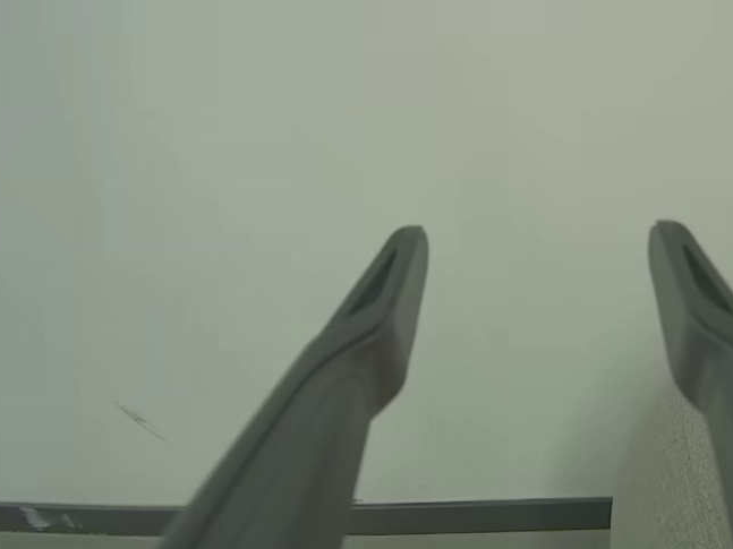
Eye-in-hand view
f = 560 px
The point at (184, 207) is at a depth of 475 mm.
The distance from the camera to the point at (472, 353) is 482 mm.
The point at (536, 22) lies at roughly 325 mm from the camera.
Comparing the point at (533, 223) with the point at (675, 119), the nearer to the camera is the point at (675, 119).
